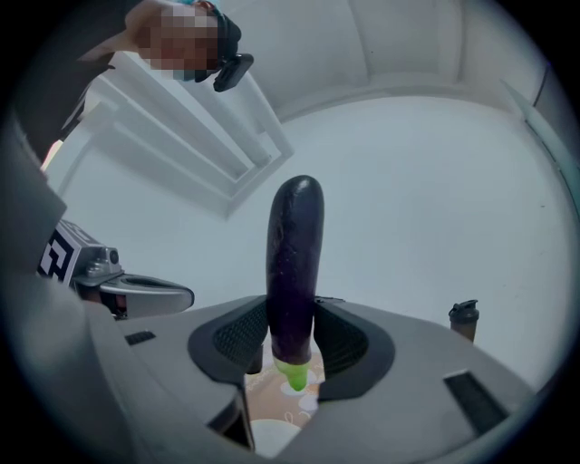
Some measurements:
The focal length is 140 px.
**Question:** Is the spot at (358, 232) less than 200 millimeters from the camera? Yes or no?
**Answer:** no

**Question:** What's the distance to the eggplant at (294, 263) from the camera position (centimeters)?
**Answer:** about 9.4 centimeters

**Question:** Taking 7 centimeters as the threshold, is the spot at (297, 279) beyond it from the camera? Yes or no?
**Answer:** yes

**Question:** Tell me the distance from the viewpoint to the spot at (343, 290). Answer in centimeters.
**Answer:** about 50.6 centimeters

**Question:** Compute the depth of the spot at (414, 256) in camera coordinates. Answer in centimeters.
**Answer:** about 42.3 centimeters

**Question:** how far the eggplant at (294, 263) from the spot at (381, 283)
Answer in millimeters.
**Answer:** about 530 millimeters

